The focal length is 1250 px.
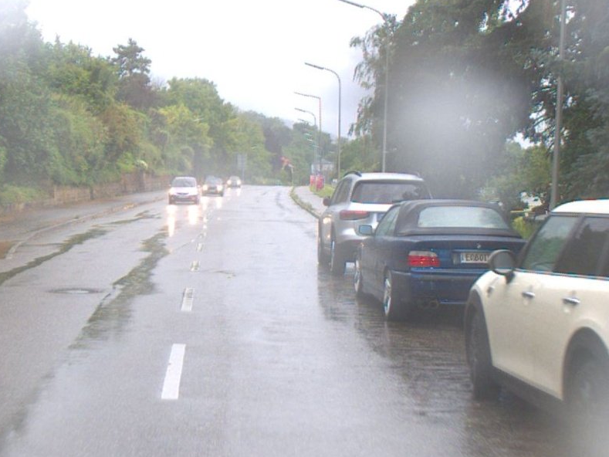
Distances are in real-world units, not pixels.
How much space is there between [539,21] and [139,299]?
16755 mm

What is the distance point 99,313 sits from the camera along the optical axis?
14329 millimetres

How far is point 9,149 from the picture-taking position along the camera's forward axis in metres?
42.2

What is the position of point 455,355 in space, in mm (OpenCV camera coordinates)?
(1588, 1282, 13429)

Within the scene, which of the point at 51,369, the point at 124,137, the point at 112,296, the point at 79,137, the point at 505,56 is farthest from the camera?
the point at 124,137

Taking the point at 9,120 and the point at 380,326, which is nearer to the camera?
the point at 380,326

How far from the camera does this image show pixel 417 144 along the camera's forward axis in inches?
2695

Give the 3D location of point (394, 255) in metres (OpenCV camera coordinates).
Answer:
(1.01, 0.28, 14.26)

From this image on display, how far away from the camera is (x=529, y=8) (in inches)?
1245

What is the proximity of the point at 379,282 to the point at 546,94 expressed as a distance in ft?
53.5

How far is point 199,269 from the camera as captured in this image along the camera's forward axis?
2178cm

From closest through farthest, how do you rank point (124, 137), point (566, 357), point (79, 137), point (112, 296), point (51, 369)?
point (566, 357), point (51, 369), point (112, 296), point (79, 137), point (124, 137)

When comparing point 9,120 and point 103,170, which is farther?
point 103,170

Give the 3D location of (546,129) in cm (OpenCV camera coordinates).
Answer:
(587, -230, 3071)

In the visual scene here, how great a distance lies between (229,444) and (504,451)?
1.57 m

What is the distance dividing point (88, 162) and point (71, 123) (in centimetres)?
775

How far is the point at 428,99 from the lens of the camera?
6998 centimetres

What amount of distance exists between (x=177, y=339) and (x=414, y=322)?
9.74 ft

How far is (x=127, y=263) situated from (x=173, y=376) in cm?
1321

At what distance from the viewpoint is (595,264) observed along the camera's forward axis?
6466 millimetres

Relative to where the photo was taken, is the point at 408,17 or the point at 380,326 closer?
the point at 380,326

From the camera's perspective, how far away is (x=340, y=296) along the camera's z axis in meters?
16.8

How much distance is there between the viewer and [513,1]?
101 feet
